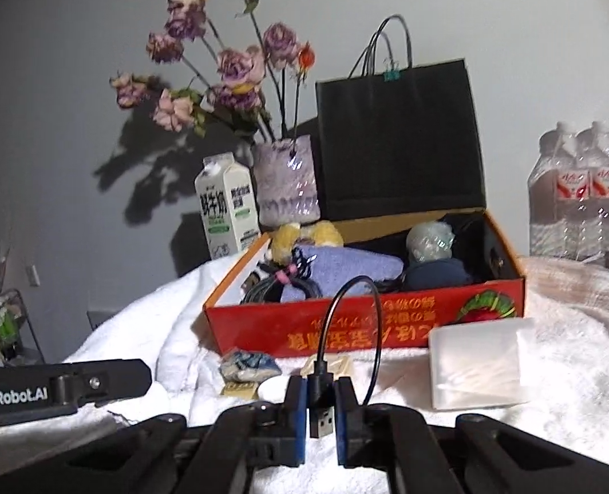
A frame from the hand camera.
Seen from the camera, the spot at (441, 114) lies at a depth of 572 mm.
From where the picture was taken, the spot at (495, 370) is about 276 mm away.
Out of the spot at (558, 330) and the spot at (87, 211), the one further from the camera is the spot at (87, 211).
